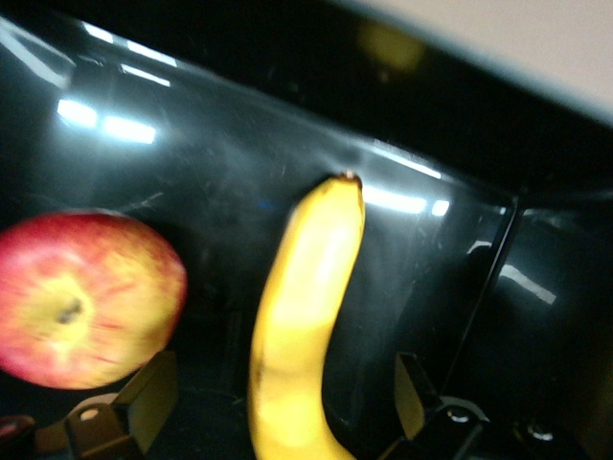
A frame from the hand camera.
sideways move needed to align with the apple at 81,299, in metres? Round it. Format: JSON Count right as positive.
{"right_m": -0.07}
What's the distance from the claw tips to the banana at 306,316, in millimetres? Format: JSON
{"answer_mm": 28}
